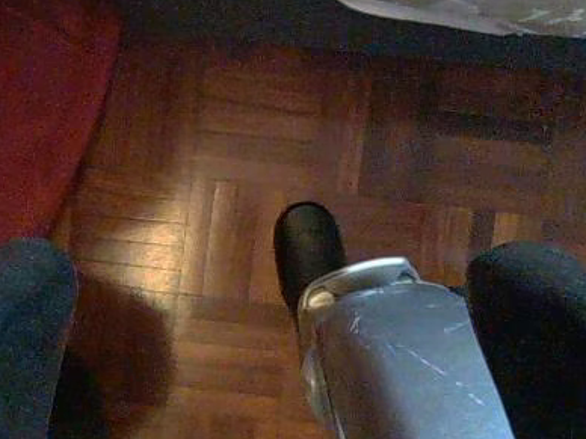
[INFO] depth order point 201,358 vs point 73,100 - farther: Point 201,358
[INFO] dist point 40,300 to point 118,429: 62.1 centimetres
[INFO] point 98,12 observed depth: 53.3 centimetres
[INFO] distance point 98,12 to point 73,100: 8.2 centimetres
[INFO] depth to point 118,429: 63.7 centimetres
